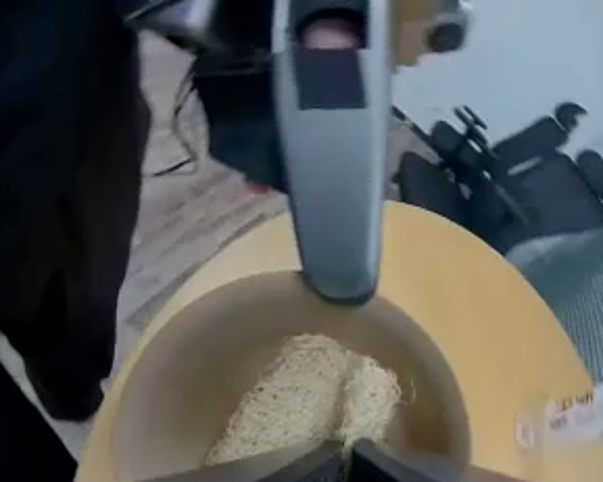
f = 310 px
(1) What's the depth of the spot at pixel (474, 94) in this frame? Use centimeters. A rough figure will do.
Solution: 227 centimeters
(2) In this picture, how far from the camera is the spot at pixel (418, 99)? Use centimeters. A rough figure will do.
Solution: 257 centimeters
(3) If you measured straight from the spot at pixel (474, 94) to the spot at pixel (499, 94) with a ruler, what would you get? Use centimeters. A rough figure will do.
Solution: 20 centimeters
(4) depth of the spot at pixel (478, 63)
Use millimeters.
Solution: 2146 millimeters
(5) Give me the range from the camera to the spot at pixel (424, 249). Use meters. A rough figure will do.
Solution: 0.48 meters
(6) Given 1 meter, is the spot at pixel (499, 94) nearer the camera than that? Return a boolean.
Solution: false
